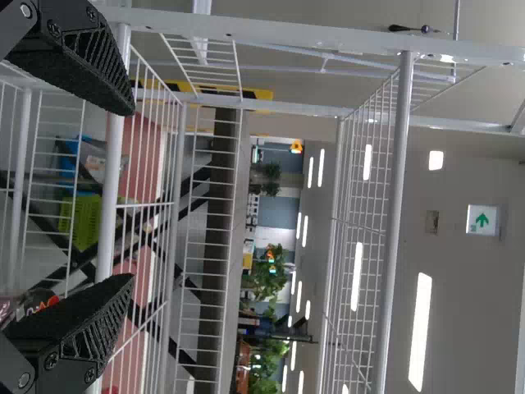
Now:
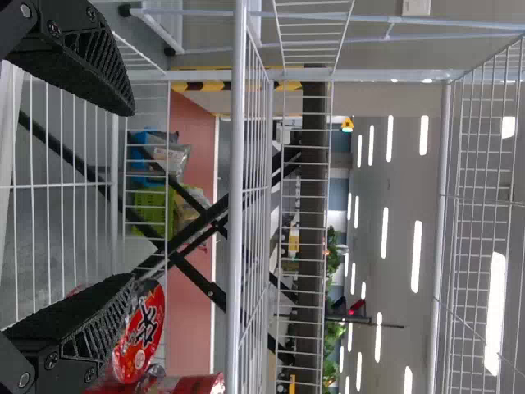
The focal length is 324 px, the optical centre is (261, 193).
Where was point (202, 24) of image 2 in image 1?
[152, 39]
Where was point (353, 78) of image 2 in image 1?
[271, 109]
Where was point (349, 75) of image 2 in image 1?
[268, 105]
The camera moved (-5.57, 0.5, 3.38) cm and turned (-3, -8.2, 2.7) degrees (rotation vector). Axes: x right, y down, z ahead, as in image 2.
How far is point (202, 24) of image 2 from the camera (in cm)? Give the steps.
In image 1: (152, 39)
Lens distortion: small
Without the rotation = (152, 39) rotated by (3, 8.2, -2.7) degrees = (192, 28)
Shift in x = 192 - 202 = -10 px
Pixels from centre = 192 - 261 = -69 px
Depth = (focal length * move right - pixels from centre * move ahead) / shift = (324 * (-5.57) - (-69) * 3.38) / (-10) = (-1804.68 - (-233.22)) / (-10) = -1571.46 / (-10) = 157.1 cm
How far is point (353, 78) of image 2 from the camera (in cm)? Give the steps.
In image 1: (271, 109)
Lens distortion: small
Without the rotation = (271, 109) rotated by (3, 8.2, -2.7) degrees = (314, 88)
Shift in x = 314 - 353 = -39 px
Pixels from centre = 314 - 261 = 53 px
Depth = (focal length * move right - pixels from centre * move ahead) / shift = (324 * (-5.57) - 53 * 3.38) / (-39) = (-1804.68 - 179.14) / (-39) = -1983.82 / (-39) = 50.9 cm
